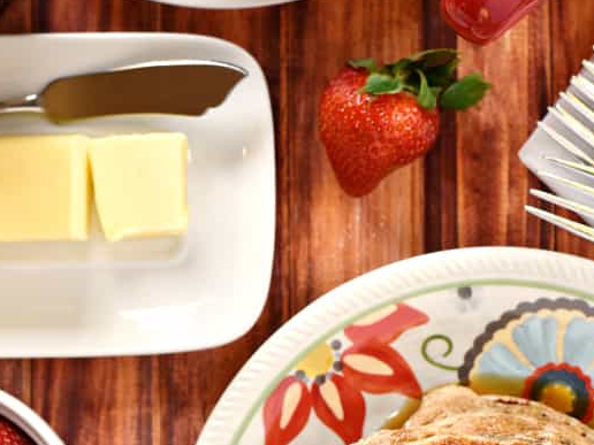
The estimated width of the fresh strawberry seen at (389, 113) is 3.7 centimetres.
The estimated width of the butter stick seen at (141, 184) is 3.4 centimetres.
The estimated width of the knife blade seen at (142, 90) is 1.6 centimetres.
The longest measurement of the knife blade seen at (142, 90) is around 6.8 centimetres.
